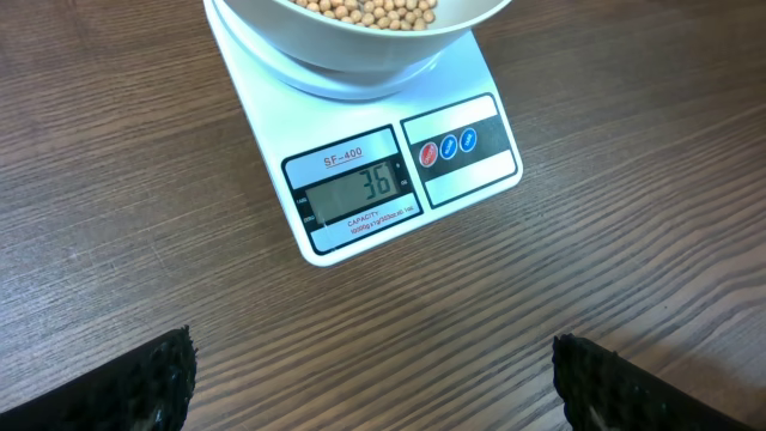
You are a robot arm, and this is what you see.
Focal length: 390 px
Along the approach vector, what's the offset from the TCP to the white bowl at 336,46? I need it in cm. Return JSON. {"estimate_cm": 9.6}
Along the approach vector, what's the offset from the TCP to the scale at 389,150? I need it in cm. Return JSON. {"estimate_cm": 14.7}
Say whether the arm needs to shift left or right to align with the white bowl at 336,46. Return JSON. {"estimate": "left"}
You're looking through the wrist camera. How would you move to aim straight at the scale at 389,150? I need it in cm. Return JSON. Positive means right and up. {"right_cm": 0.3, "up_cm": 0.8}
